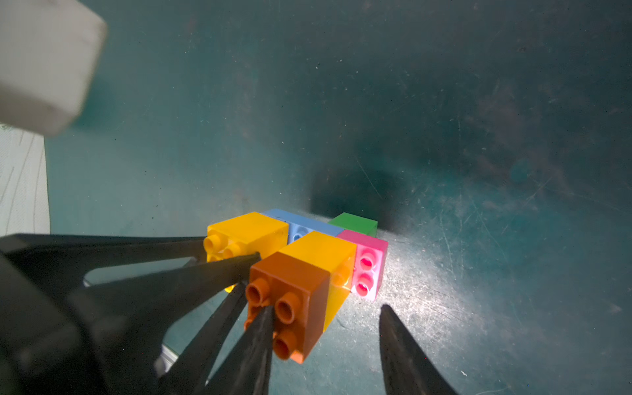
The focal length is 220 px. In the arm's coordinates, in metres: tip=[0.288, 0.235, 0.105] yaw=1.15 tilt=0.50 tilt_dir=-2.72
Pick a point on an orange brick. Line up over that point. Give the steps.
Orange brick: at (290, 290)
Where the gripper would land: (321, 321)
Gap right in the image ≈ -0.007 m
Gap up in the image ≈ 0.018 m
Image right, in the arm's axes = (cos(yaw), sin(yaw)) = (cos(1.15), sin(1.15)) = (0.408, 0.913)
Image up, in the arm's axes = (-sin(yaw), cos(yaw)) = (-0.913, 0.408)
Move = gap right × image right + gap up × image up = -0.007 × (0.408, 0.913) + 0.018 × (-0.913, 0.408) = (-0.019, 0.001) m
New position = tip + move = (0.288, 0.235) + (-0.019, 0.001) = (0.269, 0.236) m
Length of the move = √((-0.019)² + 0.001²) = 0.019 m
Already lined up (within 0.02 m)? 0.019 < 0.02, so yes
